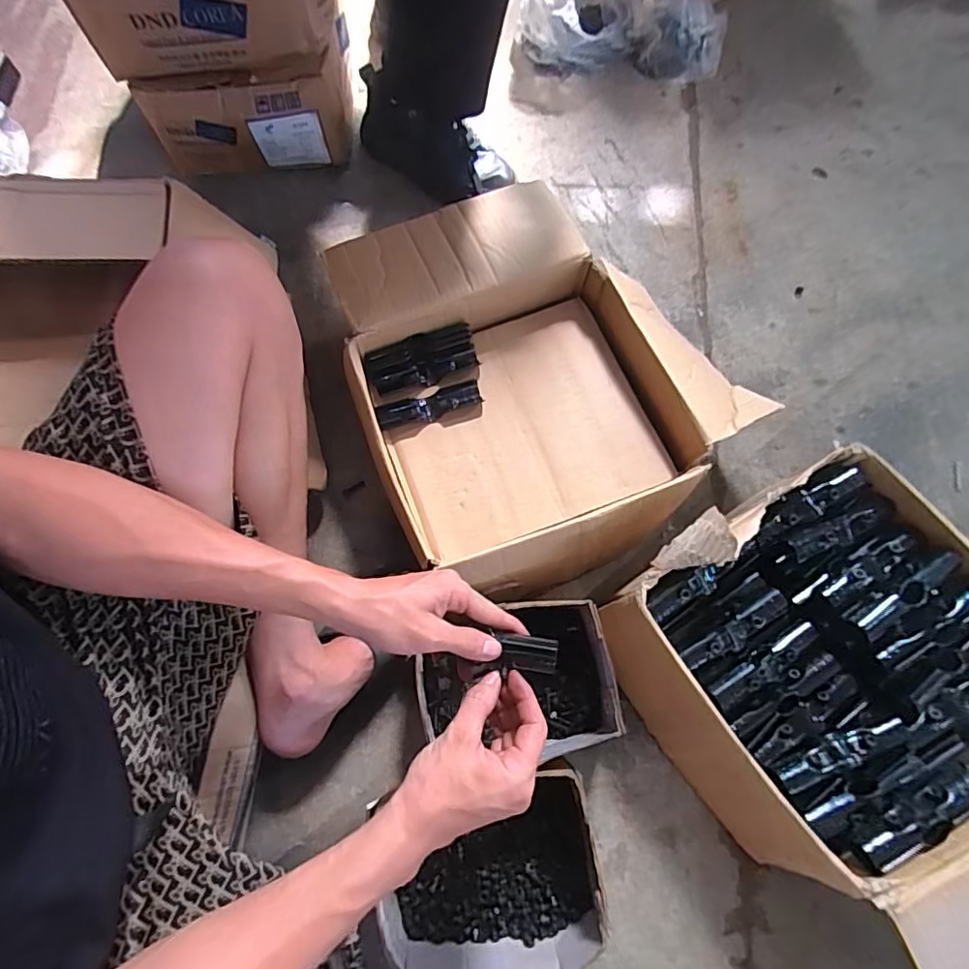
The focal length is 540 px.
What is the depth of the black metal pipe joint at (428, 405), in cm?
65.2
